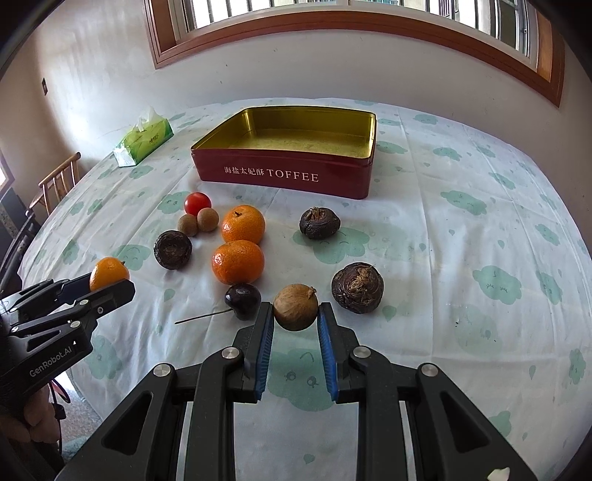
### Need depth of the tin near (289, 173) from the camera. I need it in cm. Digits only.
24.5

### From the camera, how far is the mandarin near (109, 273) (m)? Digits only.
0.131

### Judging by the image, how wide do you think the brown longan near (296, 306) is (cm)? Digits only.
2.3

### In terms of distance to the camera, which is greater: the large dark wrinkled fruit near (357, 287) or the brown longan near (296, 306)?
large dark wrinkled fruit

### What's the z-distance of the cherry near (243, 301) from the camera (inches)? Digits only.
6.2

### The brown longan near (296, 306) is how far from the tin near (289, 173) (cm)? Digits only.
17.6

